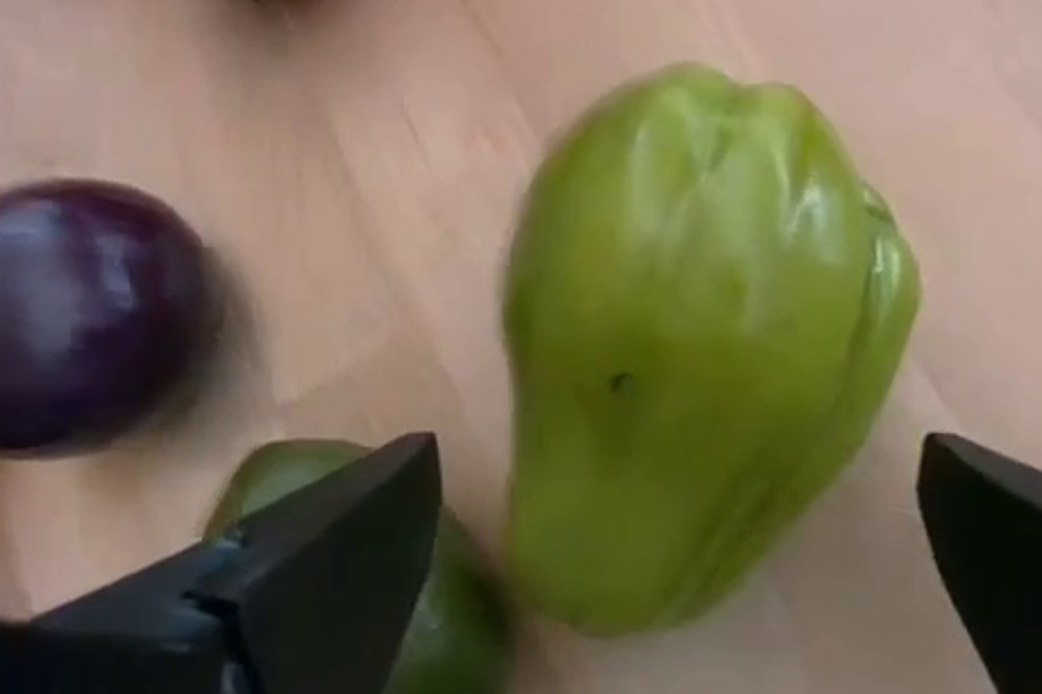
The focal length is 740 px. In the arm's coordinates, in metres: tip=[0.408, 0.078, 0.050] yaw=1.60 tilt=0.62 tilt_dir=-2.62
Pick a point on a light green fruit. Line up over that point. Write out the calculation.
Light green fruit: at (702, 348)
Going straight down, the gripper lands at: (705, 472)
Error right in the picture ≈ 0.002 m
Error up in the picture ≈ 0.020 m
Picture right, in the arm's axes = (cos(yaw), sin(yaw)) = (cos(1.60), sin(1.60)) = (-0.029, 1.000)
Picture up, in the arm's axes = (-sin(yaw), cos(yaw)) = (-1.000, -0.029)
Move = error right * picture right + error up * picture up = 0.002 * (-0.029, 1.000) + 0.020 * (-1.000, -0.029) = (-0.020, 0.001) m
Target = tip + move = (0.408, 0.078) + (-0.020, 0.001) = (0.388, 0.079) m
Length of the move = sqrt((-0.020)^2 + 0.001^2) = 0.02002 m
Already lined up (within 0.02 m)? 0.02002 >= 0.02, so no
